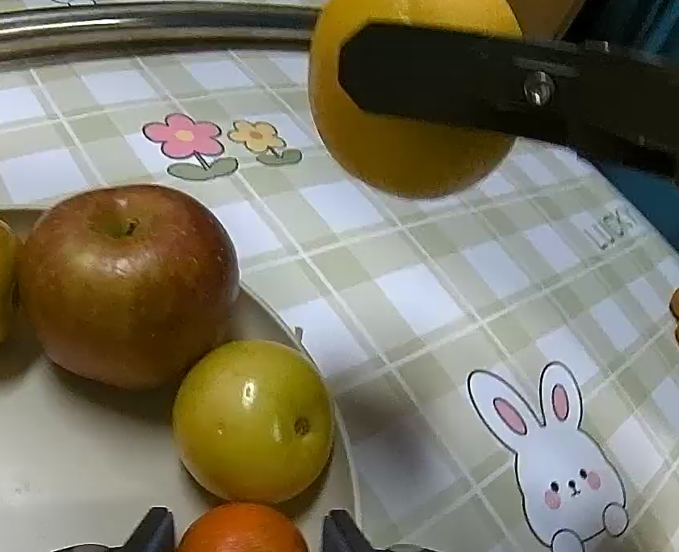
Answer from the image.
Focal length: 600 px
The estimated depth of point column 367, row 155 from the camera is 5.2 inches.
As far as I can tell, point column 632, row 273 is 15.8 inches from the camera.
Between point column 341, row 481 and point column 514, row 403, the one more in the foreground is point column 341, row 481.
The camera depth at point column 304, row 227 is 11.2 inches.
Relative to the camera, point column 606, row 531 sits at a depth of 9.3 inches.
As far as I can tell, point column 367, row 227 is 11.9 inches from the camera.
